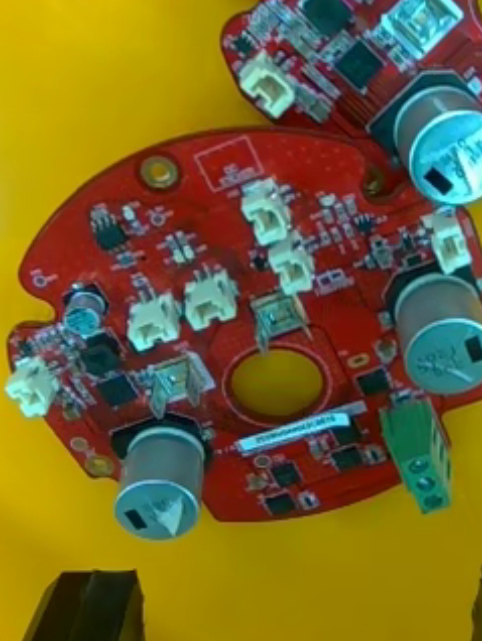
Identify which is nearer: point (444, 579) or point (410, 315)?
point (410, 315)

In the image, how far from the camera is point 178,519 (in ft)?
0.500

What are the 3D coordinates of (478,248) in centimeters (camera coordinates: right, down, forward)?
(4.2, -1.3, 13.8)

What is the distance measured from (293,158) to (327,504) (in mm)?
83

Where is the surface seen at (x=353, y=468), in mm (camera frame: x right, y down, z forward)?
(24, 31, 170)

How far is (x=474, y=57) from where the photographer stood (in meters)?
0.125

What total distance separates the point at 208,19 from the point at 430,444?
8.8 cm

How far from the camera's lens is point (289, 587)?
0.190 metres

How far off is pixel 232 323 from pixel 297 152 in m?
0.037

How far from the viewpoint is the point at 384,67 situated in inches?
4.94

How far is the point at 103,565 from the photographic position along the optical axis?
7.55 inches

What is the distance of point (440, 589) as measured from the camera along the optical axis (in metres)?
0.187

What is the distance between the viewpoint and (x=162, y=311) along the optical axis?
0.142m

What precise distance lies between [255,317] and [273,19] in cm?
5.4

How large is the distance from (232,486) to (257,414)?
0.064ft

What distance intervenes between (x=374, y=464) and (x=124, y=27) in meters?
0.100

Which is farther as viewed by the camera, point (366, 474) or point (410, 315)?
point (366, 474)

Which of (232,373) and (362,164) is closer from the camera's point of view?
(362,164)

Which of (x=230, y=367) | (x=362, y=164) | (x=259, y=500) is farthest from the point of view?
(x=259, y=500)

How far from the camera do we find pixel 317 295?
0.145m

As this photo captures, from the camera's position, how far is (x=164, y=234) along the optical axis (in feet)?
0.455

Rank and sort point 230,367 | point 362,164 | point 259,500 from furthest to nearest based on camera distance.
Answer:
point 259,500
point 230,367
point 362,164

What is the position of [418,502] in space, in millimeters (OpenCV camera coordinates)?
(34, 35, 156)
